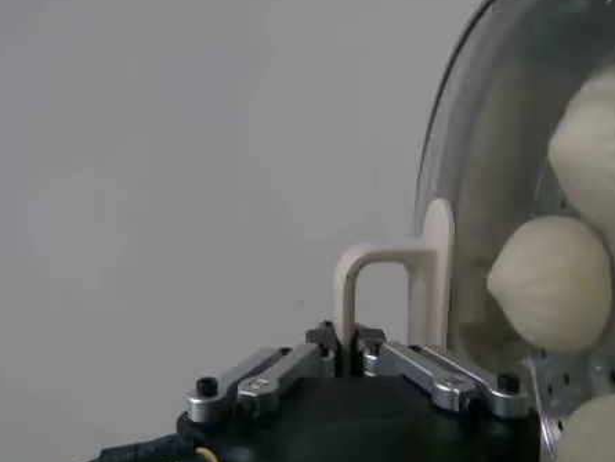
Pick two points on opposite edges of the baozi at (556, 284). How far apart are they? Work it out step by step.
True span ~ 6.6 cm
Edge pixels: (506, 316), (606, 253)
Span in pixels = sqrt((606 - 506)**2 + (316 - 253)**2) = 118 px
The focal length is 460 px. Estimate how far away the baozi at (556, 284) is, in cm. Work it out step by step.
Depth = focal length * true span / span in pixels = 460 * 6.6 / 118 = 25.7 cm
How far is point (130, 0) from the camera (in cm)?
48.0
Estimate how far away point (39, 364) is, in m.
0.532
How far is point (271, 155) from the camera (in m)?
0.500
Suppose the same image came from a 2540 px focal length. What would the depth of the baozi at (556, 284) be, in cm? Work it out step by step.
Depth = focal length * true span / span in pixels = 2540 * 6.6 / 118 = 142.1 cm
